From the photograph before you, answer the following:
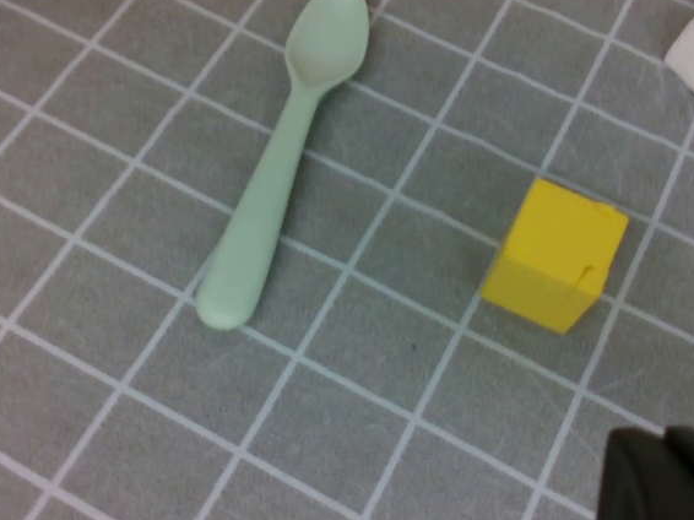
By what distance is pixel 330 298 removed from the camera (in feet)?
0.919

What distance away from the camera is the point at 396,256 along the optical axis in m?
0.289

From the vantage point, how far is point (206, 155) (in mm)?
303

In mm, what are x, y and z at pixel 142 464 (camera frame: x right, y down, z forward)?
(-69, 69, 253)

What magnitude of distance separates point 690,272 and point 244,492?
7.48 inches

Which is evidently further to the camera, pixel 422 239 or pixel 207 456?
pixel 422 239

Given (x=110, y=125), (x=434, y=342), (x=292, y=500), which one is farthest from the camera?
(x=110, y=125)

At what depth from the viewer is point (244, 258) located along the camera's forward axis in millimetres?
275

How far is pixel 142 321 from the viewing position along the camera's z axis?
0.273 meters

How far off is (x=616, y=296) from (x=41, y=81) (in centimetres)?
24.7

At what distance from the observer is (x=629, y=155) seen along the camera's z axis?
0.314 meters

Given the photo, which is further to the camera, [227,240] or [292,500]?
[227,240]

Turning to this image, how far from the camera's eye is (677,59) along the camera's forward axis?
328 mm

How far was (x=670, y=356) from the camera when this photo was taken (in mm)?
278

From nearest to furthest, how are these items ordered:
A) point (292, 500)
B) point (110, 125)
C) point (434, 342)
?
point (292, 500), point (434, 342), point (110, 125)

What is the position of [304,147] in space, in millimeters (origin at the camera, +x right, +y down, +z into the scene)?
(-17, -46, 307)

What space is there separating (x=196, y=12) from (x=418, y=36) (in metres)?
0.098

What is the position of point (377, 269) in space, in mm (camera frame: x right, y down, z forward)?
(12, 4, 286)

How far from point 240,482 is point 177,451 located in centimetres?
2.4

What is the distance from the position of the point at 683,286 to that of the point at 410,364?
0.114 metres

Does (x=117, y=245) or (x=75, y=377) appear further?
(x=117, y=245)

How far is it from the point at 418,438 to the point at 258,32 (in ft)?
0.615

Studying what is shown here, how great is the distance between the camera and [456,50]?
0.332m
